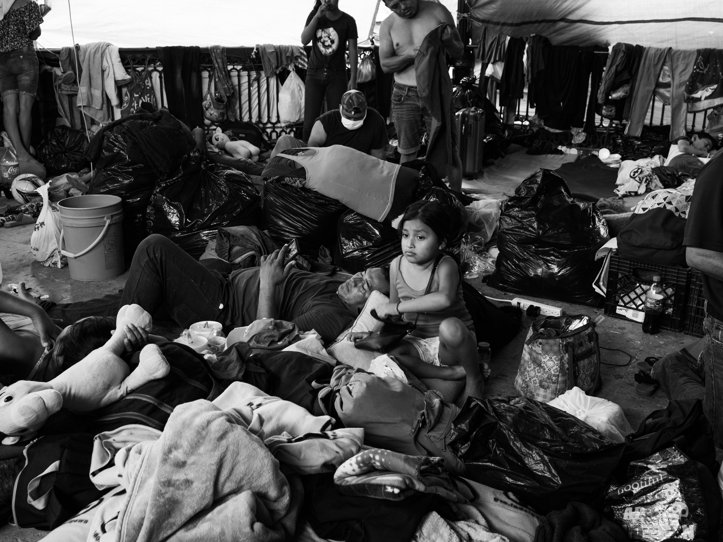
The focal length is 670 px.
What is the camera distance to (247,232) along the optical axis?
4579mm

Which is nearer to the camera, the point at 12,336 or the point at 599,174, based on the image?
the point at 12,336

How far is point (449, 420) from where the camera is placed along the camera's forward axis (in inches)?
93.1

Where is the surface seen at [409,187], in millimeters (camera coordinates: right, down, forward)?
(320, -560, 4466)

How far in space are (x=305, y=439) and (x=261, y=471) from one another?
28cm

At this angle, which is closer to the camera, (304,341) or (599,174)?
(304,341)

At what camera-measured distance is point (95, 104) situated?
844cm

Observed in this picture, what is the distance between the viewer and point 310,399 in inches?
103

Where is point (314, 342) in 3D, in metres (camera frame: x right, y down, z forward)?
(-0.22, 0.33, 3.12)

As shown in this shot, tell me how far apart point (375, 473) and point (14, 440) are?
123 cm

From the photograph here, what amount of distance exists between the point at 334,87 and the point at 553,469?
21.3 feet

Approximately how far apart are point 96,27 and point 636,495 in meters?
11.1

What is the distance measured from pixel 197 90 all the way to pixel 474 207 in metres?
5.22

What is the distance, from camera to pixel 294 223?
4697 millimetres

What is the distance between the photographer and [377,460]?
205 centimetres

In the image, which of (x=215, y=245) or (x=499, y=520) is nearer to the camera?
(x=499, y=520)

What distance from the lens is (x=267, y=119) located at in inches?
375

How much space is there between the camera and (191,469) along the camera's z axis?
190cm

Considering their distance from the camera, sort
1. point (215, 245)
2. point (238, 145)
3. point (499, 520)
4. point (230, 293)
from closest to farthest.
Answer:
point (499, 520) < point (230, 293) < point (215, 245) < point (238, 145)

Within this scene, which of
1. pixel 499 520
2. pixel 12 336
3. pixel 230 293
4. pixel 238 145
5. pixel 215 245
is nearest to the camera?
pixel 499 520

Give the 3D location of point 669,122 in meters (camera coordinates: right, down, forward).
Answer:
(4.48, -2.17, 9.63)

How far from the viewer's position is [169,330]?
4.00 m

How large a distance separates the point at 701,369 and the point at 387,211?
210 cm
